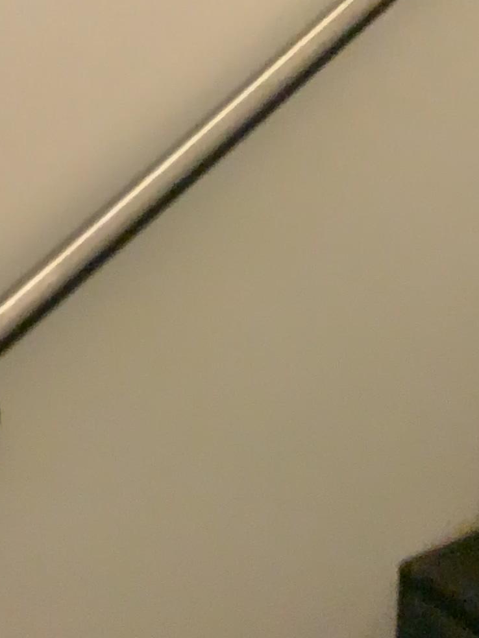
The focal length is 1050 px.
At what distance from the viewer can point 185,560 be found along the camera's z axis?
124 cm

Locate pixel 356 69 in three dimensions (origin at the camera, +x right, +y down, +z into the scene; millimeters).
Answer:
(132, -285, 1199)

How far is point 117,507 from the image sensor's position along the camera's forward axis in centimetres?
115

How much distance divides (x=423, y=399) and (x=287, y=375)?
269 mm

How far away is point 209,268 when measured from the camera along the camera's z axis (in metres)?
1.15

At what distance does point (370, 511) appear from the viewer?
4.70 ft

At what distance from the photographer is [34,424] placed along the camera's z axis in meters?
1.06

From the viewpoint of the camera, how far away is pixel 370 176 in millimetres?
1267

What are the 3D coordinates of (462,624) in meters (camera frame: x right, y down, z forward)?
(0.30, 0.41, 1.41)

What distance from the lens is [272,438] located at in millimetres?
1275

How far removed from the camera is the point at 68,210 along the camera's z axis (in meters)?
1.02

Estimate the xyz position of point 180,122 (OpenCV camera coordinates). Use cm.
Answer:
(-6, -20, 108)

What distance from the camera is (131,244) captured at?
1.08 metres
